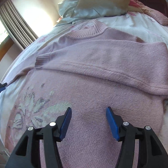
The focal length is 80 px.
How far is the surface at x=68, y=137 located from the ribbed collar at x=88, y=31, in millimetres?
333 mm.
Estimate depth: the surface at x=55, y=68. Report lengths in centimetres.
22.0 cm.
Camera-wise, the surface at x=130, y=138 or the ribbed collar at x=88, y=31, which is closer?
The surface at x=130, y=138.
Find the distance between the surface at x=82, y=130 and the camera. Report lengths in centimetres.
11.4 cm.
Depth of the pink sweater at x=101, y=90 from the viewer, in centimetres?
13.8 cm.
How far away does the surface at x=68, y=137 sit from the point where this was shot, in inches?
4.5 in.
